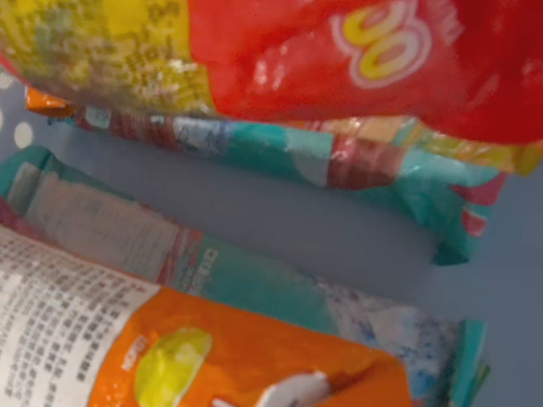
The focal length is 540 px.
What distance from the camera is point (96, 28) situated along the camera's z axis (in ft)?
0.31

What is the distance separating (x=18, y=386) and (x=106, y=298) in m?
0.02

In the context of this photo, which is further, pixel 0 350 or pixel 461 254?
pixel 461 254

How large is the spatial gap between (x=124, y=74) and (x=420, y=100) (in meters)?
0.05

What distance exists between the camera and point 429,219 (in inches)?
6.23

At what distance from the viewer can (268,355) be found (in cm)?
8.6

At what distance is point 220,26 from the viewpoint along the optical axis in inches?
3.43

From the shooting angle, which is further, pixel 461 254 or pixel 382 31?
pixel 461 254

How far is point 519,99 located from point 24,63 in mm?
87

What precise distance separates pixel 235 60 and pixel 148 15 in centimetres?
1.5

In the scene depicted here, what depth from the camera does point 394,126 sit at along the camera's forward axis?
0.452ft

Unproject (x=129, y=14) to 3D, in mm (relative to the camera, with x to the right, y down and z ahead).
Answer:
(-23, -27, 91)

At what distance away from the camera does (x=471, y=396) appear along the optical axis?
15.3cm

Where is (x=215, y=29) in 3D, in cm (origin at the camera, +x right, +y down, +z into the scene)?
(-0.9, -2.3, 8.8)

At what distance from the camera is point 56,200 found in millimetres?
161

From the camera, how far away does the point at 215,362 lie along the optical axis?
0.08m

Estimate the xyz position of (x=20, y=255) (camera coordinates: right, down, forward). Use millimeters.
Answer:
(-52, 9, 106)

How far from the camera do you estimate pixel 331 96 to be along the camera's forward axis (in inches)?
3.70

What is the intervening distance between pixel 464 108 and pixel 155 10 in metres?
0.05

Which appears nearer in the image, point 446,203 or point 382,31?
point 382,31
